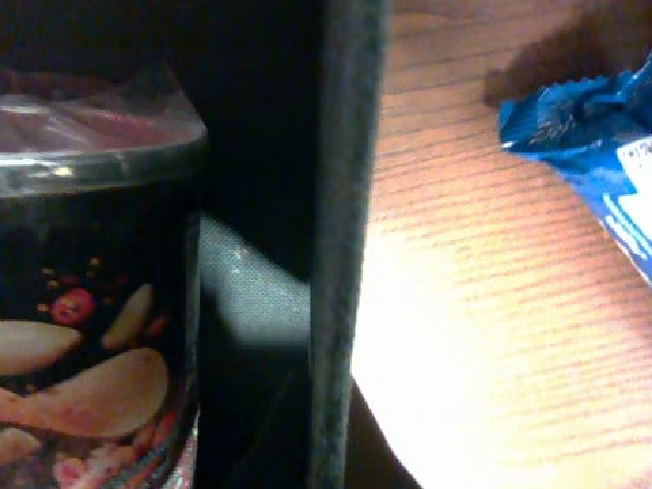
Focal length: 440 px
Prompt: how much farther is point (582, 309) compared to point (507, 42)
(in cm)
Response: 3.7 cm

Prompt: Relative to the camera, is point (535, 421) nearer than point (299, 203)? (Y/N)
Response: N

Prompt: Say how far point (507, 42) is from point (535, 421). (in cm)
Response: 13.7 cm

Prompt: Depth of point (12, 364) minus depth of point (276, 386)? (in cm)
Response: -6.9 cm

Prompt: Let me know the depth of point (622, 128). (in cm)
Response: 9.8 cm

